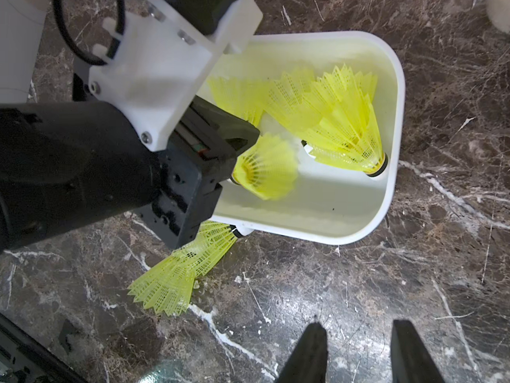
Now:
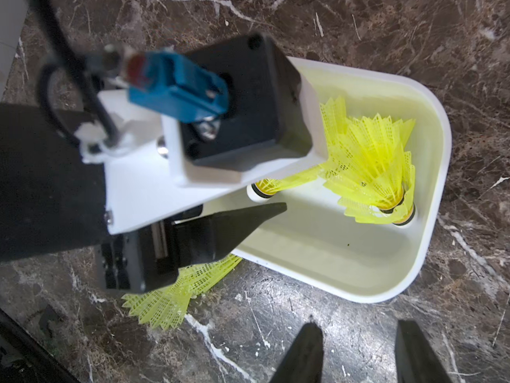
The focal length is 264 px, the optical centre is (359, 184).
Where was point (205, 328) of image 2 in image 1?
[210, 316]
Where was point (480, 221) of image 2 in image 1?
[453, 164]
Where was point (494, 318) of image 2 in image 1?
[480, 255]
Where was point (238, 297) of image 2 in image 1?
[237, 279]
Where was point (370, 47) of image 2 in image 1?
[333, 25]
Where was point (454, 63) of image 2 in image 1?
[409, 23]
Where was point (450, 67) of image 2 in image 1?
[407, 28]
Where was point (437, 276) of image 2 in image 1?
[420, 224]
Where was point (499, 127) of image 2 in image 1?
[459, 73]
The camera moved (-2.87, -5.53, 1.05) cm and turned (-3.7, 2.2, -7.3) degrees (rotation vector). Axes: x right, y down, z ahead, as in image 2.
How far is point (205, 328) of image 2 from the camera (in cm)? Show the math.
Same point in image 1: (210, 316)
Lens distortion: small, but non-square pixels can throw off triangulation
Estimated depth ≈ 31.0 cm
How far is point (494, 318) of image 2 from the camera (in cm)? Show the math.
Same point in image 1: (480, 255)
Lens distortion: small, but non-square pixels can throw off triangulation
Estimated depth ≈ 23.7 cm
